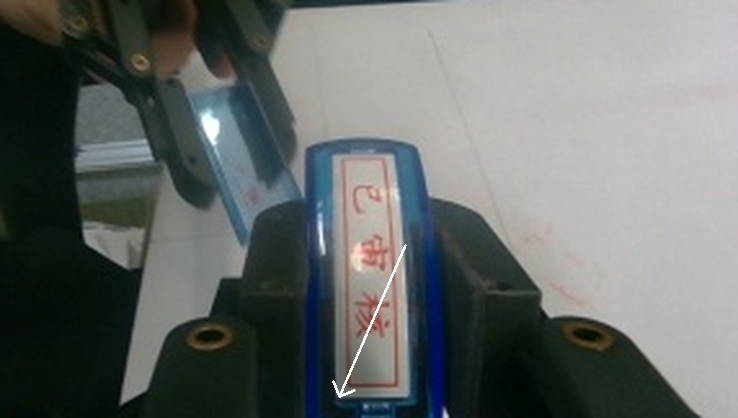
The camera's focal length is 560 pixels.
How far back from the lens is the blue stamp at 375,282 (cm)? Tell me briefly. About 8.8 cm from the camera.
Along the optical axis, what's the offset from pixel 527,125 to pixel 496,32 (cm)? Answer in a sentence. Pixel 496,32 sits 7.5 cm further back.
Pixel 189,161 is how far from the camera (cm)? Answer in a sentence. It's 16.8 cm away.
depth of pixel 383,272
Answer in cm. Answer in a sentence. The camera is 8.8 cm from pixel 383,272.
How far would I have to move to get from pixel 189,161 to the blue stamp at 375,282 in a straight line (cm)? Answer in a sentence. It's about 10.1 cm.
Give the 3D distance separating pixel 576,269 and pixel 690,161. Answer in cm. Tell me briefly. Estimated: 11.9 cm.
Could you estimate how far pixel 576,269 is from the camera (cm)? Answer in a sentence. It's about 30.2 cm away.
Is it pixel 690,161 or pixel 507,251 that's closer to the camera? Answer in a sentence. It's pixel 507,251.
